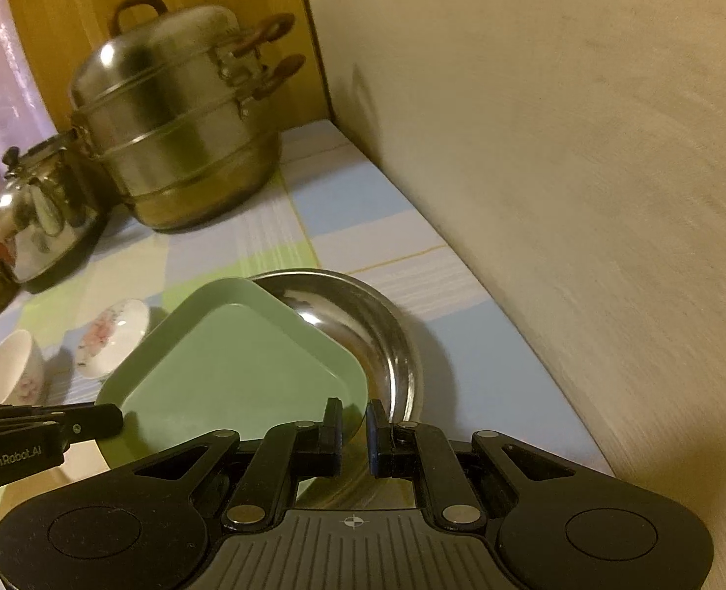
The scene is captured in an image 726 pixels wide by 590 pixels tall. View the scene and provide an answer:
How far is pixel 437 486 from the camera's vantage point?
63 mm

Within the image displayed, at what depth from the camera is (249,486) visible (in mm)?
62

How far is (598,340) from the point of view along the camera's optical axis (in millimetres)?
176

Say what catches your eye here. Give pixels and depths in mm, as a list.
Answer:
- steel basin (389, 334): 238 mm
- green plate (241, 368): 178 mm
- wall (575, 201): 165 mm

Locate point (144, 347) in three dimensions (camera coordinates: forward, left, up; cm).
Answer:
(18.1, 12.3, -2.8)

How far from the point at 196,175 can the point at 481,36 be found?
0.349m

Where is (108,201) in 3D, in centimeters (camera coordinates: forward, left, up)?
(57.7, 49.1, 19.1)

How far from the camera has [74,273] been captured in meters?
0.464

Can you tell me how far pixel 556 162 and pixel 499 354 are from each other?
5.43 inches

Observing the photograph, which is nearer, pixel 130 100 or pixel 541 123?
pixel 541 123

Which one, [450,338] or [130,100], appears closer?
[450,338]

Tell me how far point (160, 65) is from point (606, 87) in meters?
0.404

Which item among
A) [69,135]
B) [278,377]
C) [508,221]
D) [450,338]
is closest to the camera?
[278,377]

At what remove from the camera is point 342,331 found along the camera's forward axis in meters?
0.265

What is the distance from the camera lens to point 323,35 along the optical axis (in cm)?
50.2

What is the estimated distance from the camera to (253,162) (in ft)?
1.433

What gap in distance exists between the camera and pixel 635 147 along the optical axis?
0.113 metres

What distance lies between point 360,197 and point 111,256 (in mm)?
382
